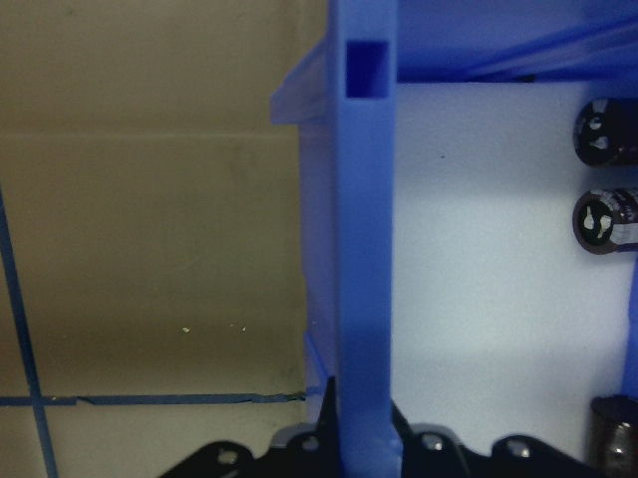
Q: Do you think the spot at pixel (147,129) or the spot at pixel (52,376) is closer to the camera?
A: The spot at pixel (147,129).
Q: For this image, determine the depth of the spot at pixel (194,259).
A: 15.0 inches.
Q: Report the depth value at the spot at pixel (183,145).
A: 14.0 inches.
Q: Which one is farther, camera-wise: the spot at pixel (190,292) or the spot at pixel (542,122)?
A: The spot at pixel (190,292).
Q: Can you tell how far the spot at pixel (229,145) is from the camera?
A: 14.1 inches.
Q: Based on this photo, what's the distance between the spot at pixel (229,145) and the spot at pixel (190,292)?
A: 5.0 inches.
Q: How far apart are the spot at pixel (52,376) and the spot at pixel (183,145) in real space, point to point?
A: 9.4 inches.
